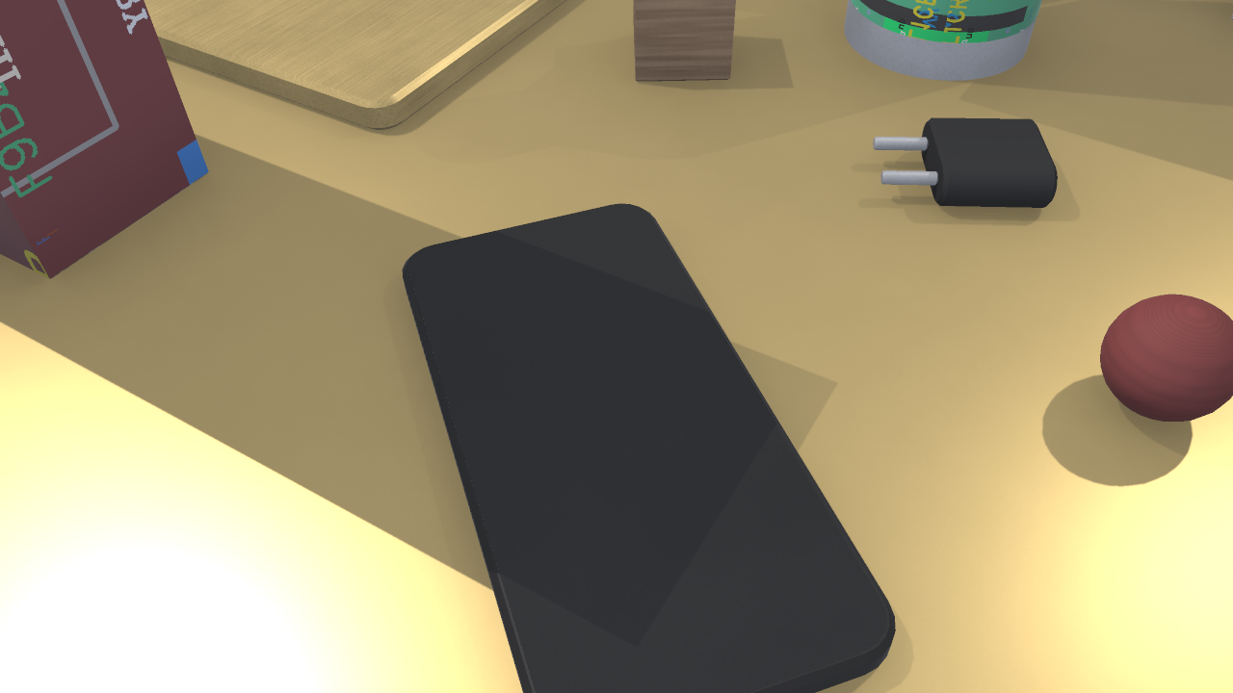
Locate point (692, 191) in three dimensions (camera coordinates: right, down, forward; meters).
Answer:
(0.024, -0.050, 0.317)

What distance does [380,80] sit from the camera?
0.35 meters

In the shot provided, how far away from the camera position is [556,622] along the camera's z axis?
201 millimetres

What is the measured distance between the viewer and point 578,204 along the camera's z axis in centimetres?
31.3

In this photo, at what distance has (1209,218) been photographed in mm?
302

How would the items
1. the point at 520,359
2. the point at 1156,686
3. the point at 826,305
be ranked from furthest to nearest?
the point at 826,305 > the point at 520,359 > the point at 1156,686

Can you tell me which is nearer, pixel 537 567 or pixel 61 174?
pixel 537 567

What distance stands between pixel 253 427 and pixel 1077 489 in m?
0.20

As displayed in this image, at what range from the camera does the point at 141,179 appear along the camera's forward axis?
12.06 inches

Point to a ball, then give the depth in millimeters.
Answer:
[1169,358], 226 millimeters

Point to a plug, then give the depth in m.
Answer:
[979, 163], 0.300 m

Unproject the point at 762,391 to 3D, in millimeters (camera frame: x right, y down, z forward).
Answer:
(38, 12, 256)

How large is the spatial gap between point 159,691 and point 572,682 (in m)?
0.09

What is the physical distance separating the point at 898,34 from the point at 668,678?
0.855ft

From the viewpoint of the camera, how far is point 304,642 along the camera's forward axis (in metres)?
0.21

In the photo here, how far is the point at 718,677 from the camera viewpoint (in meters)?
0.19

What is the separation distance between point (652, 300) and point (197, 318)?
0.13 meters

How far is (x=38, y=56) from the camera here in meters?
0.26

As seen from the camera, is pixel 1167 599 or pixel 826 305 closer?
pixel 1167 599
